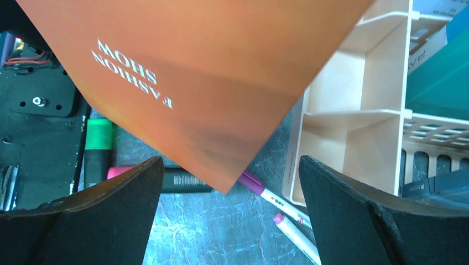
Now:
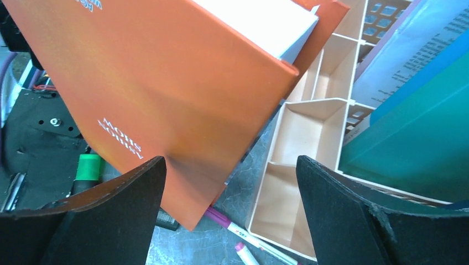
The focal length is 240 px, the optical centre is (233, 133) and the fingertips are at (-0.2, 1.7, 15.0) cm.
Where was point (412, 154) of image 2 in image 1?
out of view
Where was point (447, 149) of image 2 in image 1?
out of view
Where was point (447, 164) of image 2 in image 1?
out of view
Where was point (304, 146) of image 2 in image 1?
[345, 88]
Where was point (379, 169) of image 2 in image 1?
[459, 104]
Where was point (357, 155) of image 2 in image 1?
[426, 87]
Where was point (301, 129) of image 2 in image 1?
[338, 68]
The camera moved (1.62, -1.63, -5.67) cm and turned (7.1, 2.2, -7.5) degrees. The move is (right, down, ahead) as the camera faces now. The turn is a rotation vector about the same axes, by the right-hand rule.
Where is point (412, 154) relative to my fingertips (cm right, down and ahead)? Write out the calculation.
Match in image 1: out of view, so can't triangulate
Estimated depth ≈ 20.9 cm
Right of the camera ≈ 15.8 cm
Down from the camera ≈ 1.9 cm
From the fingertips = (right, down, depth) − fingertips = (15.8, 1.9, 20.9) − (-0.2, 1.7, 15.0) = (16.0, 0.2, 5.9) cm
Between the fingers? no
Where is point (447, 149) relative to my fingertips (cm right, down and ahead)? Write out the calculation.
Match in image 1: out of view, so can't triangulate
Estimated depth ≈ 19.0 cm
Right of the camera ≈ 17.2 cm
Down from the camera ≈ 1.3 cm
From the fingertips = (right, down, depth) − fingertips = (17.2, 1.3, 19.0) − (-0.2, 1.7, 15.0) = (17.4, -0.4, 4.0) cm
Between the fingers? no
